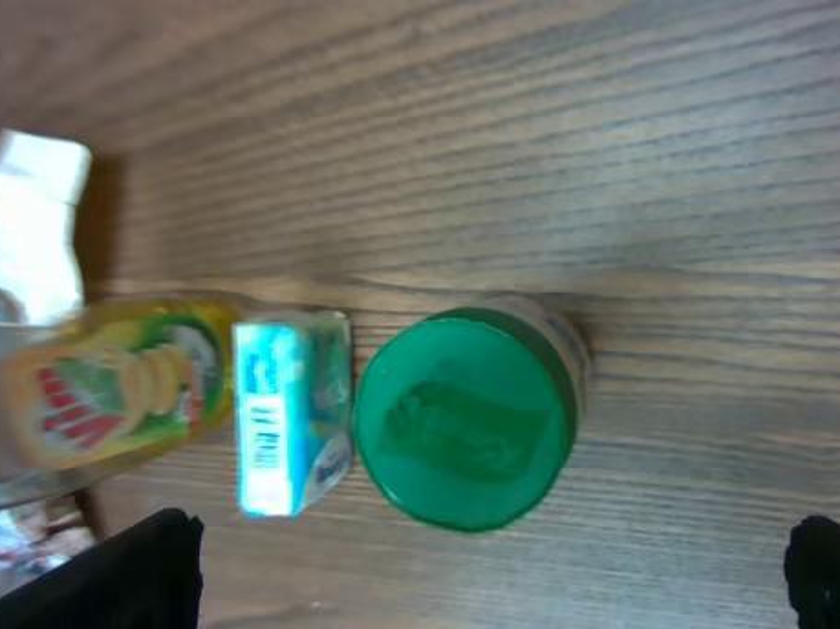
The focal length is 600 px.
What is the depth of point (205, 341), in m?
0.256
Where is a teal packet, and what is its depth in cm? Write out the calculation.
Location: (291, 348)
Opposite edges: (292, 315), (292, 514)
Size in the image = 514 - 315 = 199 px
Physical size ≈ 7.7 cm
Depth = focal length × physical size / size in the image = 600 × 7.7 / 199 = 23.2 cm
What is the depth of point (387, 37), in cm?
25.0
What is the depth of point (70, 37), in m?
0.285
